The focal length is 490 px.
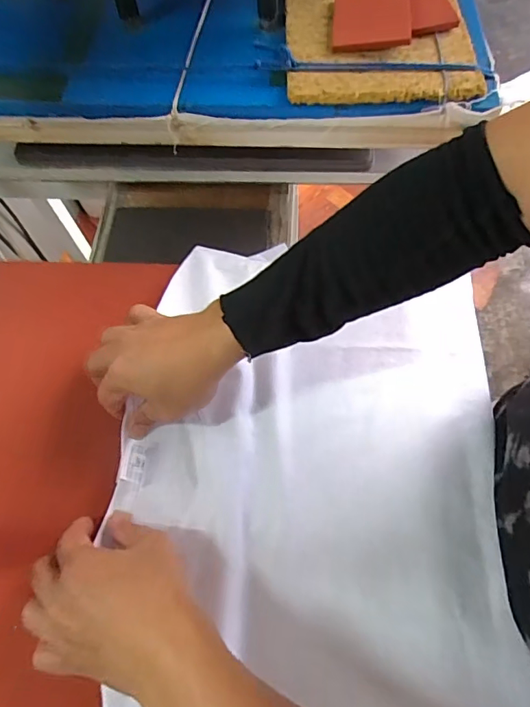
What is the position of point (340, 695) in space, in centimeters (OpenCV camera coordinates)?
(5.2, 22.9, 37.2)

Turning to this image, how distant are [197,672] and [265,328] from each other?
20.1 centimetres

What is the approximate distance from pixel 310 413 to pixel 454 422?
0.13 metres

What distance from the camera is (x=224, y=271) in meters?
0.51

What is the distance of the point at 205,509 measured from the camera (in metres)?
0.41

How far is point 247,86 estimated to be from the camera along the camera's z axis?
17.69 inches

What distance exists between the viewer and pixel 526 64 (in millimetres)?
2051

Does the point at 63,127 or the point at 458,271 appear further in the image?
the point at 63,127

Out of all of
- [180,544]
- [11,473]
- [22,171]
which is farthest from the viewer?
[22,171]

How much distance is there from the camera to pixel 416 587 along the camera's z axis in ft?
1.32

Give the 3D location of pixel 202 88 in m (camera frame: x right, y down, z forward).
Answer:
(-0.062, -0.264, 0.451)

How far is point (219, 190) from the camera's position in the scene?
0.67 m

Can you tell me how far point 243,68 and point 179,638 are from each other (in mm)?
467

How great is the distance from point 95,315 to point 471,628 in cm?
40.7

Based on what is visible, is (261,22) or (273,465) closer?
(273,465)

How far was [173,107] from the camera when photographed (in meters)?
0.45

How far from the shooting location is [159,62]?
459 millimetres

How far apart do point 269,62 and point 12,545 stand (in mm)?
492

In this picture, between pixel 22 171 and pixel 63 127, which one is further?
pixel 22 171

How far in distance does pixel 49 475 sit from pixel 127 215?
34.4 centimetres

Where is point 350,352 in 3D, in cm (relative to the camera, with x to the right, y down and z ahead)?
(8.1, -0.5, 46.5)

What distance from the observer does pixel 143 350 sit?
0.38 metres

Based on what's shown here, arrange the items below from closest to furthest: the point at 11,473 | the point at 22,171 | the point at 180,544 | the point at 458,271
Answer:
the point at 458,271
the point at 180,544
the point at 11,473
the point at 22,171
